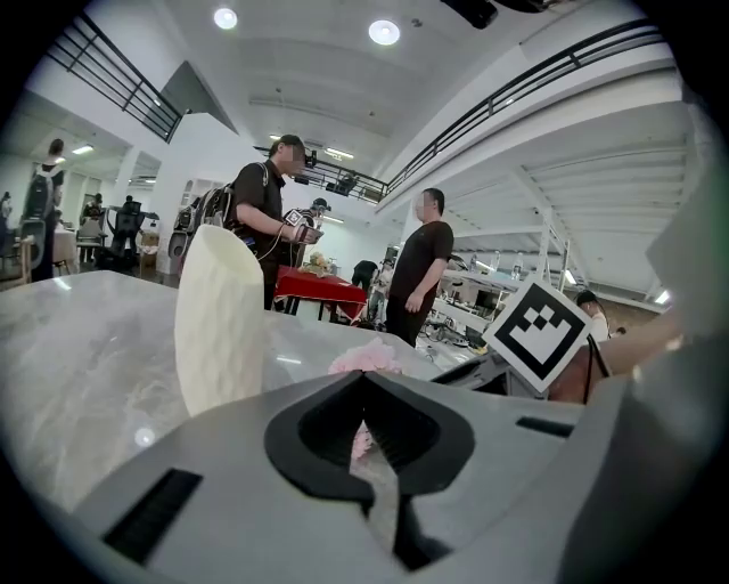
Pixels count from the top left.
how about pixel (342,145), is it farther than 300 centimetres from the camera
Yes
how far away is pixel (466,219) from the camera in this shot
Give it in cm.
Close to 335.2 centimetres.
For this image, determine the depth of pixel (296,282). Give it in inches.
Roughly 48.7 inches.
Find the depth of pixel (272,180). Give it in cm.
Maybe 80.2 centimetres.
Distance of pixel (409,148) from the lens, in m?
Roughly 4.180 metres.
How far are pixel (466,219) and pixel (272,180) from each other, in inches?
About 154.0 inches apart.
